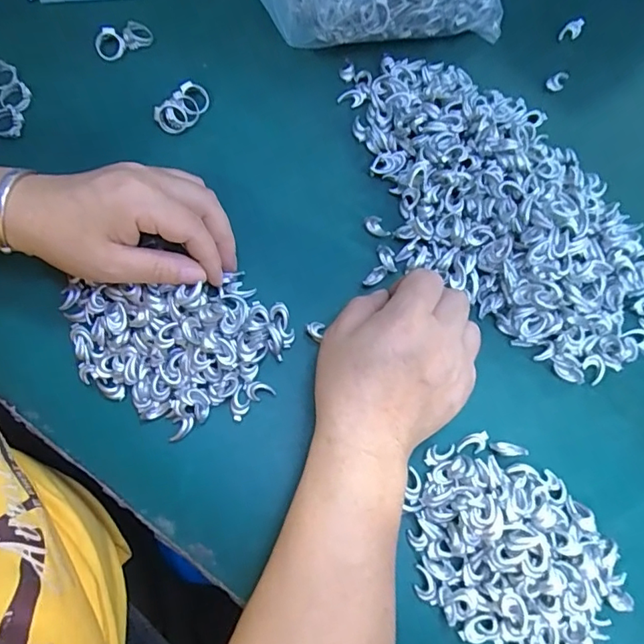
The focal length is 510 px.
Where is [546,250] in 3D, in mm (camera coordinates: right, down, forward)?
(145, -47, 345)

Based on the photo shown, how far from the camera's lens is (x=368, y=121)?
15.20 inches

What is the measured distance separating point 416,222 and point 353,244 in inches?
1.77

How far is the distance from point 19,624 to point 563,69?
49.4cm

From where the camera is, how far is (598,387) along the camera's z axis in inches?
13.52

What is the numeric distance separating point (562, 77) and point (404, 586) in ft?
1.26

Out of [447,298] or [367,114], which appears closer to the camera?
[447,298]

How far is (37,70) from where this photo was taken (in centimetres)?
40.2

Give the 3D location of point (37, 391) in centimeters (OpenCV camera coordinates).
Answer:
(-18.1, 4.4, 31.4)

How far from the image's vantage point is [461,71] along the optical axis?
1.318 feet

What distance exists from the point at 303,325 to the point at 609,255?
8.16 inches

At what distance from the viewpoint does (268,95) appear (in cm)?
40.3

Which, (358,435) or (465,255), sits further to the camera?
(465,255)

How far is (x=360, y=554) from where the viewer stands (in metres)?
0.25

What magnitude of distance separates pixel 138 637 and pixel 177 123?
1.186ft

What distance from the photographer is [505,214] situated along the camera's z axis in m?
0.35

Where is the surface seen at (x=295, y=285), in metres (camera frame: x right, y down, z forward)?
(-0.018, -0.025, 0.351)

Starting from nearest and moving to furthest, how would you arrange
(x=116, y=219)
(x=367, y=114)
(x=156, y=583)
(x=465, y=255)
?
1. (x=116, y=219)
2. (x=465, y=255)
3. (x=367, y=114)
4. (x=156, y=583)

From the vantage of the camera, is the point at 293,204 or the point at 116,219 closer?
the point at 116,219

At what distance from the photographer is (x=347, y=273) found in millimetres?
355

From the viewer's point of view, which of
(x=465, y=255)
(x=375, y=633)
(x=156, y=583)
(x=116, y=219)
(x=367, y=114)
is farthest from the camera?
(x=156, y=583)

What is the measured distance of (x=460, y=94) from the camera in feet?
1.26
